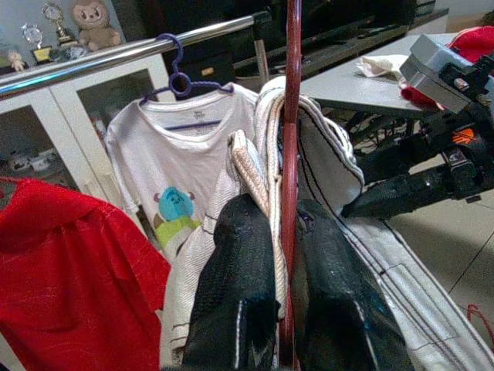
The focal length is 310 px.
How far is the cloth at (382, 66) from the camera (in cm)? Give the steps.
True span ~ 5.0 cm
Edge pixels: (382, 56), (382, 75)
Span in pixels = 75 - 56 = 19 px
Distance from the camera = focal length * true span / span in pixels = 310 * 5.0 / 19 = 81.6 cm
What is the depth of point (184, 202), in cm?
70.5
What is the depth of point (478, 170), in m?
0.183
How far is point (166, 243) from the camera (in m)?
0.738
